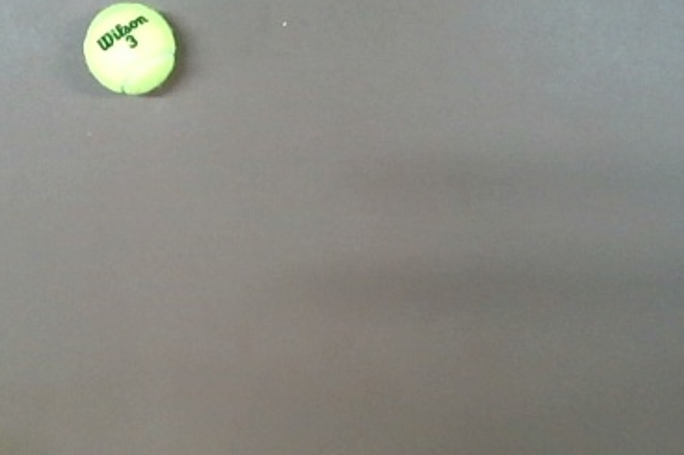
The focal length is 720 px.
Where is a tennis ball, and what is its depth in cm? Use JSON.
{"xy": [131, 43], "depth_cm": 52.5}
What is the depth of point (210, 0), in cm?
57.8
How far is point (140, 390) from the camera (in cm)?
64.3
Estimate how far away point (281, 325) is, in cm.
63.2
